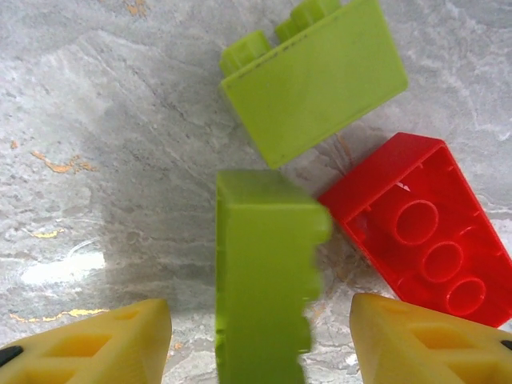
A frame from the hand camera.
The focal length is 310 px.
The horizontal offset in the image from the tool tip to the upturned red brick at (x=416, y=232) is 4cm to the right.
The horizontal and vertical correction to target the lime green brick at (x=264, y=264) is 0cm to the right and 3cm up.
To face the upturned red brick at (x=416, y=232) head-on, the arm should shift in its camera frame up.
